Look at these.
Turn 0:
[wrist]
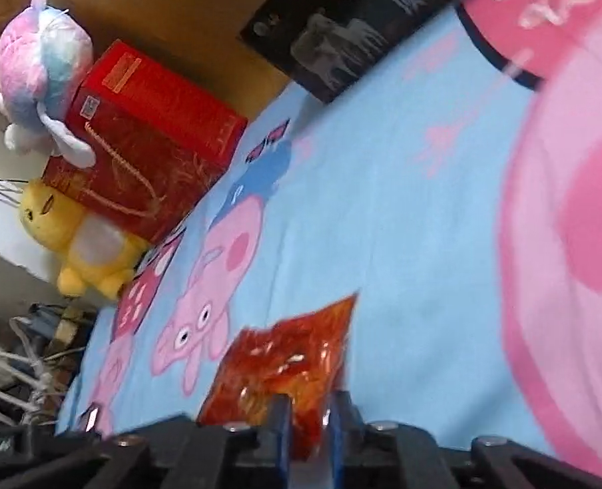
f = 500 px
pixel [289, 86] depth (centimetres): 52
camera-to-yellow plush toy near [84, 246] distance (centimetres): 66
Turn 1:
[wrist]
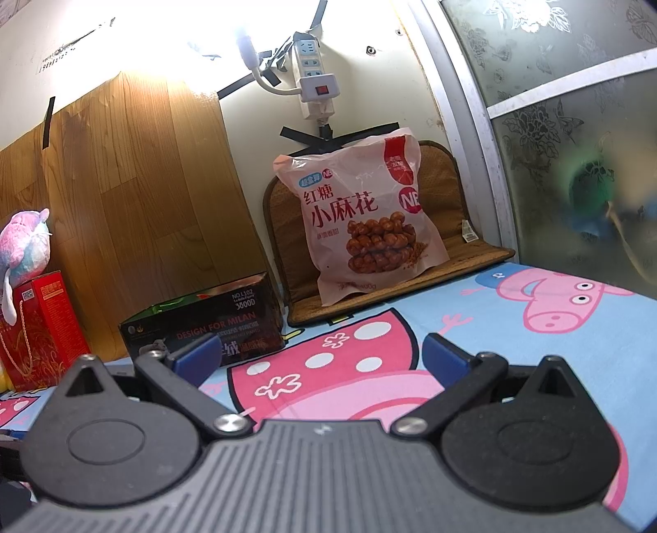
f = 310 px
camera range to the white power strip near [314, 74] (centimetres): 45
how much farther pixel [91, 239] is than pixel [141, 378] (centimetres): 38
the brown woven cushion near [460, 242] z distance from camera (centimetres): 53
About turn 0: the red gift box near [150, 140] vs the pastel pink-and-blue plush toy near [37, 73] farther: red gift box
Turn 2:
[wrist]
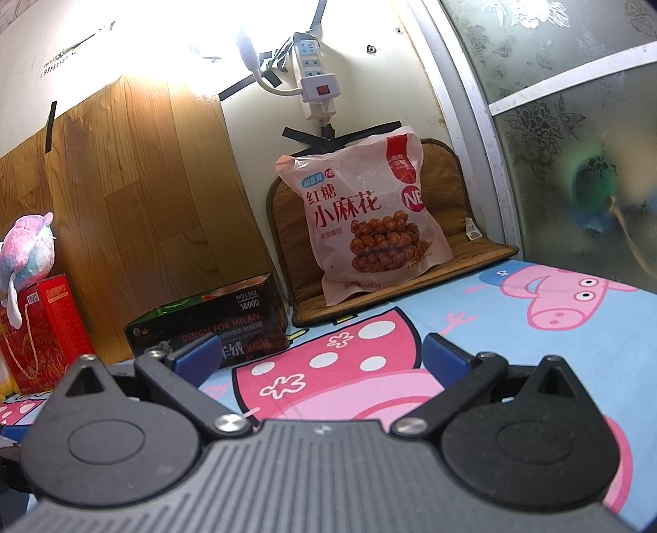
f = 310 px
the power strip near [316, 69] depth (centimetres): 45
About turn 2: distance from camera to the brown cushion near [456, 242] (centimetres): 52
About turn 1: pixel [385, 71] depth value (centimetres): 51
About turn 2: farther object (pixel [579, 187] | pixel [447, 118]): pixel [447, 118]
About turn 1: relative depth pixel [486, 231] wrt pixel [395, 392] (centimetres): 34
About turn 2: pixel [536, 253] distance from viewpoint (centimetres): 47
